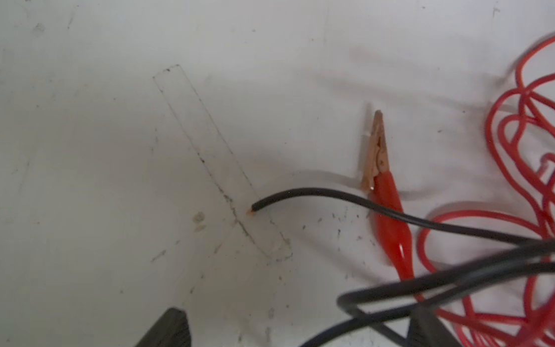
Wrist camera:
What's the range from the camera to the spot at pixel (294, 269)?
14.2 centimeters
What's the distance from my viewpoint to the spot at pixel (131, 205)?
13.6 centimeters
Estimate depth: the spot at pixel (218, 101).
14.3 centimeters
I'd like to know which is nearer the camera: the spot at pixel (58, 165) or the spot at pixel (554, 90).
The spot at pixel (58, 165)
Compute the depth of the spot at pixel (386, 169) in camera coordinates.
14.4 centimeters
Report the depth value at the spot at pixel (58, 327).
13.1 centimeters
